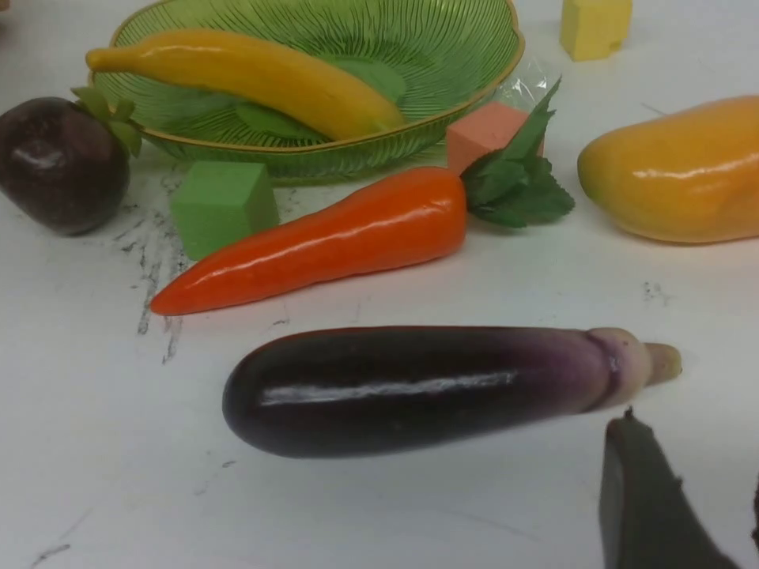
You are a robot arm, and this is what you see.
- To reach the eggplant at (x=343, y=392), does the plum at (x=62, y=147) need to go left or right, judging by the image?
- Right
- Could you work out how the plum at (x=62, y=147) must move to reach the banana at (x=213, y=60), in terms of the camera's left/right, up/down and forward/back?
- Right by 4.9 centimeters; up by 6.0 centimeters; forward by 6.4 centimeters
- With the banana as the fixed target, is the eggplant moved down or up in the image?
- Up
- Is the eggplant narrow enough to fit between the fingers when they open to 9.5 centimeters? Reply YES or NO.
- YES
